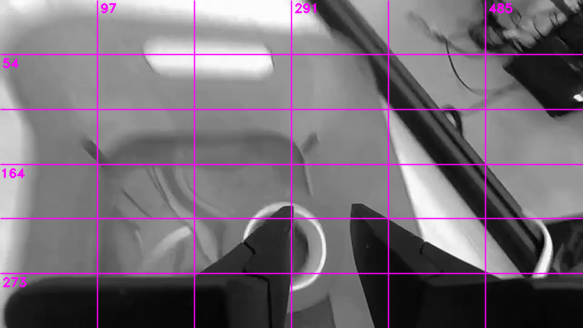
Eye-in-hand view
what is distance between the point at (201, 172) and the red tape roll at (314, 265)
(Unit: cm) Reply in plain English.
It's about 8.8 cm.
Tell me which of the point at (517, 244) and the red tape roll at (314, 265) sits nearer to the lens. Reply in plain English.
Should be the red tape roll at (314, 265).
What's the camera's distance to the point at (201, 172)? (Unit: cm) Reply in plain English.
Roughly 18.2 cm from the viewpoint.
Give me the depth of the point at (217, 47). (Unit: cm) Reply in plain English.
Maybe 22.4 cm.
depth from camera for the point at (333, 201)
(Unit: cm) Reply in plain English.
I'd say 18.6 cm.
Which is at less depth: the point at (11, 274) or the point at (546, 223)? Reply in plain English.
The point at (11, 274) is closer to the camera.
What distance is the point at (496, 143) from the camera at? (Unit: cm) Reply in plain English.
About 156.8 cm.
